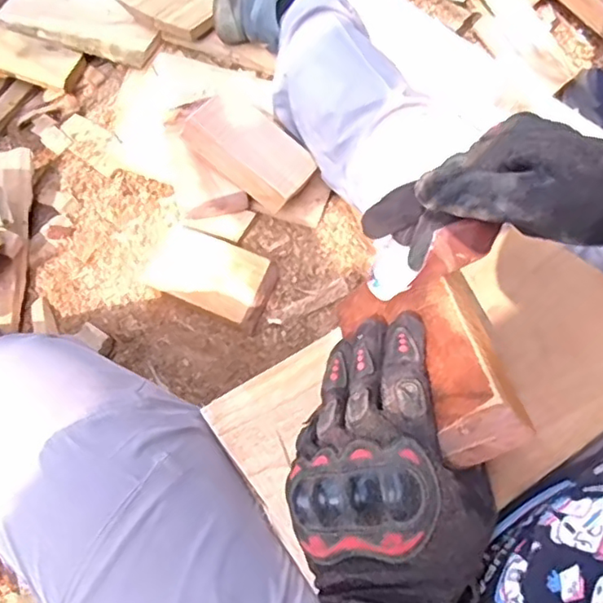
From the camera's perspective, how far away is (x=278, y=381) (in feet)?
1.502

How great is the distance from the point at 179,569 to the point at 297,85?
2.015ft

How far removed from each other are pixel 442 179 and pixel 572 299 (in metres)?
0.188

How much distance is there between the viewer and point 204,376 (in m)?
0.738

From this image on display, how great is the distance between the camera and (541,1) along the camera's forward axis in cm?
91.4

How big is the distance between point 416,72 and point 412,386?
67.1 centimetres

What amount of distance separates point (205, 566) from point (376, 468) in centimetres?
13.5

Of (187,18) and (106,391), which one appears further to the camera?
(187,18)

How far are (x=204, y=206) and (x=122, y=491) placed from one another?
472mm

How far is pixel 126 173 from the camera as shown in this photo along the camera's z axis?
86.3 cm

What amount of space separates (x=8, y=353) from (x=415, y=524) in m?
0.294

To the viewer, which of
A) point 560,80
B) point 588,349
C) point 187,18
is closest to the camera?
point 588,349

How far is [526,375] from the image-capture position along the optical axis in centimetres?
44.2

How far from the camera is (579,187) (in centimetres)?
33.1

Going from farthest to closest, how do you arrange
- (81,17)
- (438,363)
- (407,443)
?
1. (81,17)
2. (438,363)
3. (407,443)

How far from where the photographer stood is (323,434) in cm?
34.3

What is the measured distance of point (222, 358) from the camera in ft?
2.442

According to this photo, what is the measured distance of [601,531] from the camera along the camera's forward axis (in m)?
0.294

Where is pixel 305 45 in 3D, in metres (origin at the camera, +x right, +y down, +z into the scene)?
(0.006, -0.341, 0.786)

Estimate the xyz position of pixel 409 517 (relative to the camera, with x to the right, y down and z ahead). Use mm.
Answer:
(53, 107, 299)

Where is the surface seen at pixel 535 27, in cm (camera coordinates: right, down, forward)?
(34.6, -40.5, 88.0)

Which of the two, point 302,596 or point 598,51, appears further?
point 598,51

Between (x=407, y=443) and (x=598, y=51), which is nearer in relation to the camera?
(x=407, y=443)
